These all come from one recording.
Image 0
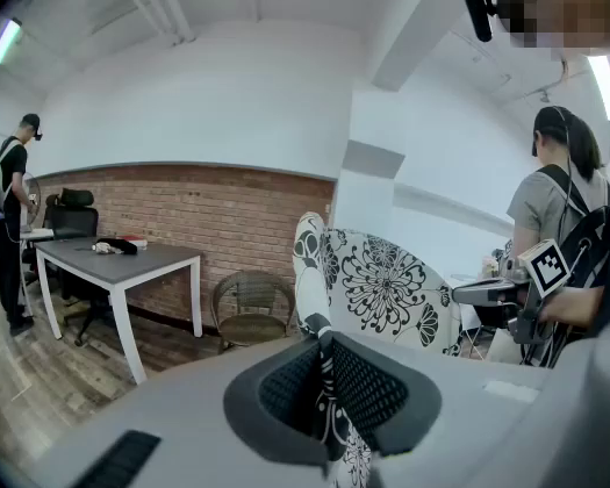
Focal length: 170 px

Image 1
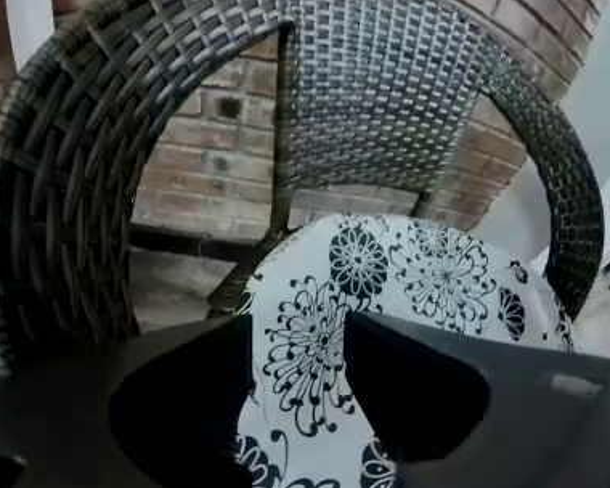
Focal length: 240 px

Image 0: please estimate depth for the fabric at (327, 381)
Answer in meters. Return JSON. {"estimate_m": 0.09}
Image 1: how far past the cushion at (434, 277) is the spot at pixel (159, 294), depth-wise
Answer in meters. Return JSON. {"estimate_m": 0.29}
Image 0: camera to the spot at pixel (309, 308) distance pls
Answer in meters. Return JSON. {"estimate_m": 0.11}
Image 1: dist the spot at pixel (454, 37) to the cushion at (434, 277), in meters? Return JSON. {"estimate_m": 0.30}
